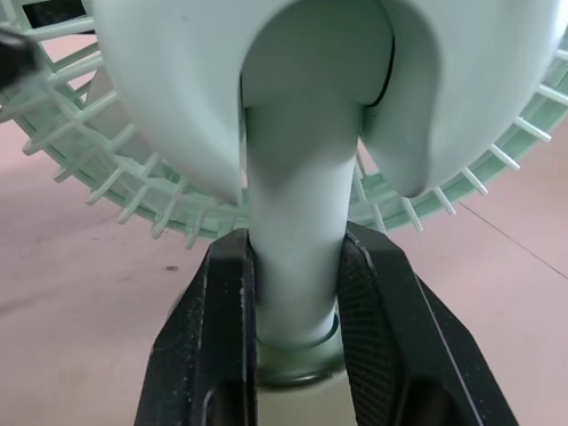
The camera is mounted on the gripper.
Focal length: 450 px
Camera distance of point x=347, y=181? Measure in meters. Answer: Approx. 0.076 m.
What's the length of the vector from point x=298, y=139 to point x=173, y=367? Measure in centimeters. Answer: Approx. 3.7 cm.
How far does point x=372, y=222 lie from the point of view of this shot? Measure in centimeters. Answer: Approx. 11.0 cm.
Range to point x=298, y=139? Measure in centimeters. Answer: Approx. 6.6 cm.
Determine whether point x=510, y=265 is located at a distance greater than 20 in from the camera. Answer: No.
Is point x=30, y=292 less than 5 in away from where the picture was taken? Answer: No.
